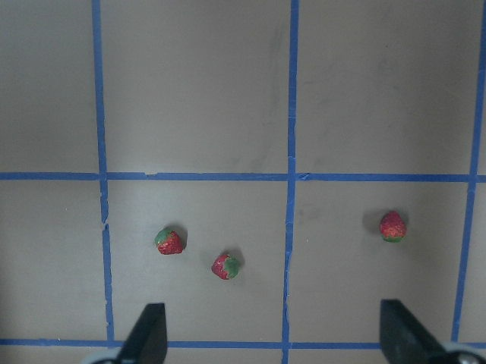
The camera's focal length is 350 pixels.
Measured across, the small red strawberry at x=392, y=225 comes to 3 cm.
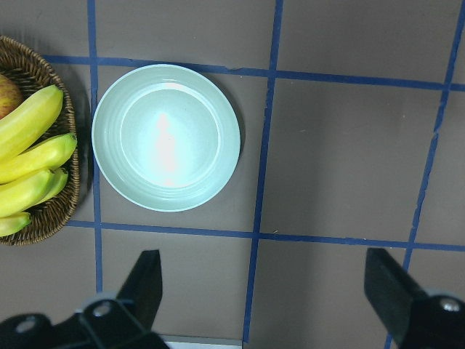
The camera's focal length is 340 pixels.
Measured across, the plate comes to 20 cm.
